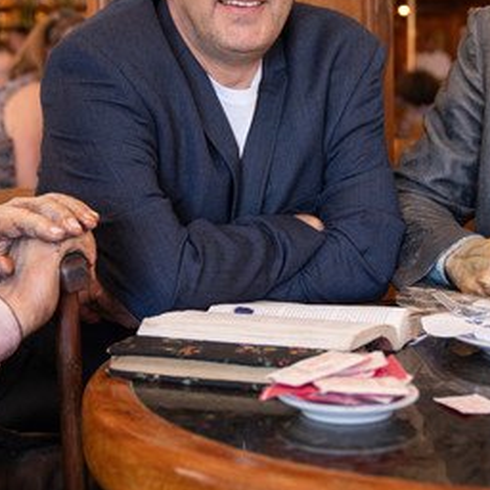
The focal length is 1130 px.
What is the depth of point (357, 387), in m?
1.150
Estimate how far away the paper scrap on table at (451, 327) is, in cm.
146.3
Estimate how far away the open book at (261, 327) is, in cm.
145.2
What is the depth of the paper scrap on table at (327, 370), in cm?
120.5
